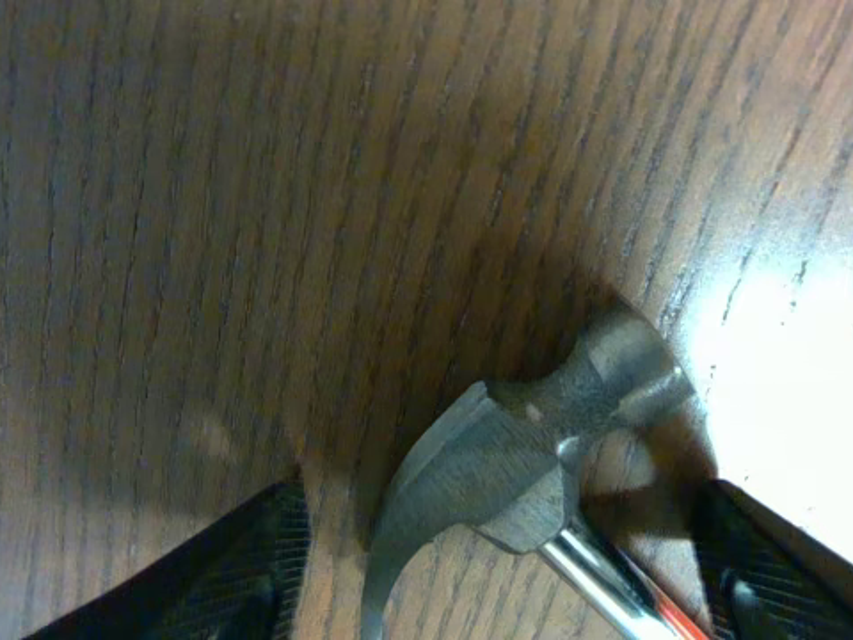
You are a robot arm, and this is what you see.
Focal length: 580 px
tool tip to the hammer:
2.3 centimetres
